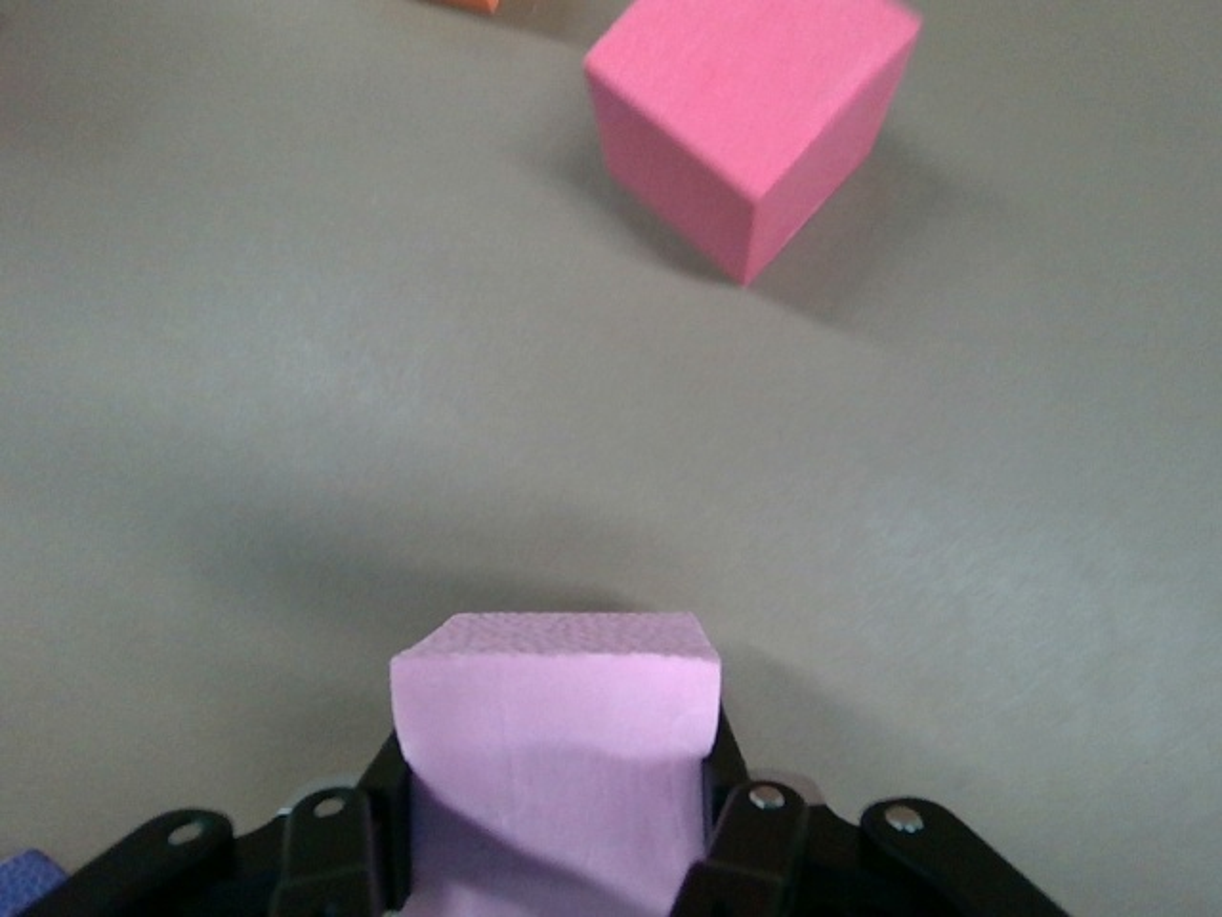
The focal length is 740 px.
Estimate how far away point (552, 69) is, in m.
0.249
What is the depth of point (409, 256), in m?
0.246
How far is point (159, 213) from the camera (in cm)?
25.8
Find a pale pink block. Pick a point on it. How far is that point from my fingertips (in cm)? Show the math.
Where the fingertips would meet: at (567, 730), depth ≈ 16.4 cm
Pale pink block: at (558, 734), depth ≈ 12.4 cm
Ahead = object depth - fingertip depth = 12.4 - 16.4 = -4.0 cm
Right of the fingertips ≈ 0.1 cm
Down from the fingertips ≈ -1.4 cm
Straight-line distance = √(ahead² + right² + down²) = √((-4.0)² + 0.1² + (-1.4)²) = 4.2 cm
